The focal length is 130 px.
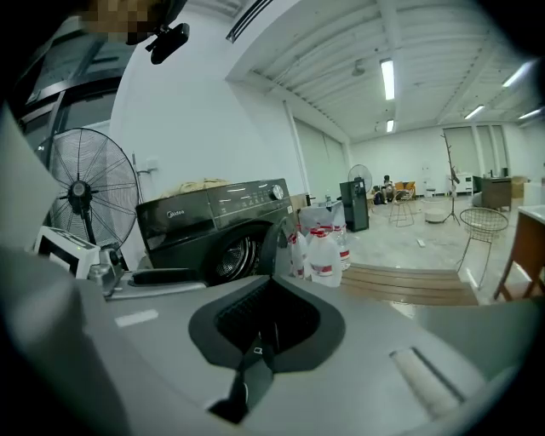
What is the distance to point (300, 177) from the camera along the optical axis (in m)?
2.013

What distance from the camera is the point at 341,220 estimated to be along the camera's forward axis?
5.570ft

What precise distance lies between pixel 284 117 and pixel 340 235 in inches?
78.47

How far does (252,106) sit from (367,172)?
2.948 metres

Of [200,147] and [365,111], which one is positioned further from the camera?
[365,111]

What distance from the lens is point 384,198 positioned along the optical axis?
386.8cm

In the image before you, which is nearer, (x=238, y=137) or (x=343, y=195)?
(x=238, y=137)

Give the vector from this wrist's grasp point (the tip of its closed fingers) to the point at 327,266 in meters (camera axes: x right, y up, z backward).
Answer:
(0.437, -0.361, -0.823)

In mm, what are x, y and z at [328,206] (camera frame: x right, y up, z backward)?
(668, 95, -1479)

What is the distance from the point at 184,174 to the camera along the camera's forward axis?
921 mm

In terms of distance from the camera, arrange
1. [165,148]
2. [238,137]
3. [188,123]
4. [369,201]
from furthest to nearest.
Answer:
[369,201] > [238,137] > [188,123] > [165,148]

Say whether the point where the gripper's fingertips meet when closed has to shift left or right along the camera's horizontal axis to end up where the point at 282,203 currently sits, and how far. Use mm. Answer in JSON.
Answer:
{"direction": "right", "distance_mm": 51}

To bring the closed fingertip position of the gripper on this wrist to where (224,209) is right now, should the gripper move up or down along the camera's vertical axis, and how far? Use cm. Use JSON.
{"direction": "up", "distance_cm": 7.0}

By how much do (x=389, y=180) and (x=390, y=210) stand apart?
1.697 meters

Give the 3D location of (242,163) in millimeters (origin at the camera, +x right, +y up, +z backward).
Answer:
(-323, 537, -1301)

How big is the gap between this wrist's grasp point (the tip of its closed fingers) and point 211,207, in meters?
0.328

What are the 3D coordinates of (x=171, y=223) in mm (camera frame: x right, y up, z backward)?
(-273, -25, -296)

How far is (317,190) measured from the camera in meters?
2.691

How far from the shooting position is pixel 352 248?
1.801 metres

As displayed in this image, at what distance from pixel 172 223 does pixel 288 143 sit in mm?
1989

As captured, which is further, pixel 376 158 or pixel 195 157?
pixel 376 158

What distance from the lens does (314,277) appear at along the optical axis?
99.8cm

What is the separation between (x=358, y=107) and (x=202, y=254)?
415.6cm

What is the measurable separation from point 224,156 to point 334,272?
1442mm

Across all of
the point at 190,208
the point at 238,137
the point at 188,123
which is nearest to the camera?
the point at 190,208

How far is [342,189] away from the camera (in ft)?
8.275

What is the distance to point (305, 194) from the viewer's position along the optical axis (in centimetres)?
199.2
